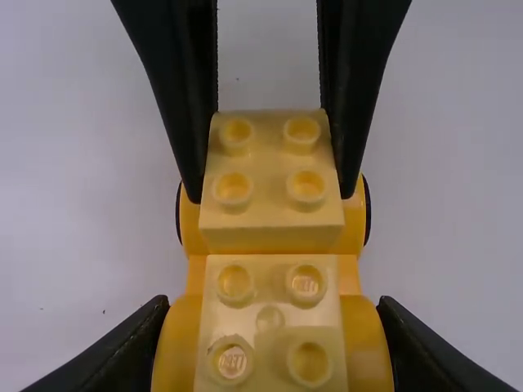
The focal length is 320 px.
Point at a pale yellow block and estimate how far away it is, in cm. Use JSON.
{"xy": [271, 327], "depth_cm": 7.0}
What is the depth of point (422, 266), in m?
0.114
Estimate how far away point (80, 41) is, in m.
0.189
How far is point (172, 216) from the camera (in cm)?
12.8
